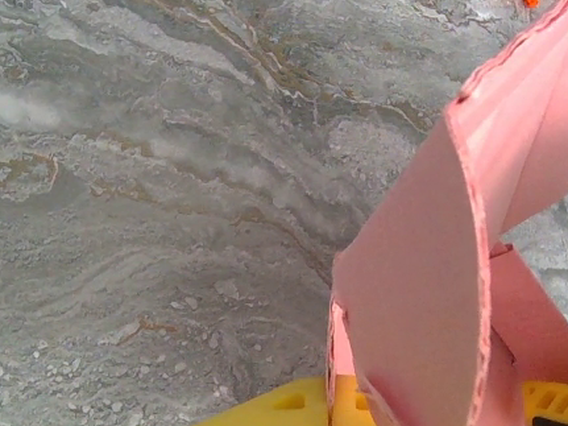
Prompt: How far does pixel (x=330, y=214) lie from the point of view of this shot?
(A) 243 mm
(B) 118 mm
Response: (A) 243 mm

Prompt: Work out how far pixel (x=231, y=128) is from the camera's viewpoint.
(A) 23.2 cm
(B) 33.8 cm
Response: (A) 23.2 cm

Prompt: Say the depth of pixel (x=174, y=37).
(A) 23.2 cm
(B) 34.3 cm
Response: (A) 23.2 cm

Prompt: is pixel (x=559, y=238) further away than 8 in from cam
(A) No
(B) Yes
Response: (B) Yes

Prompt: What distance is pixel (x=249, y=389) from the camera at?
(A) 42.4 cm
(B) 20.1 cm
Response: (B) 20.1 cm

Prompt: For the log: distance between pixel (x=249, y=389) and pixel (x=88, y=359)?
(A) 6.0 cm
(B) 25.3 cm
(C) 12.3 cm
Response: (A) 6.0 cm

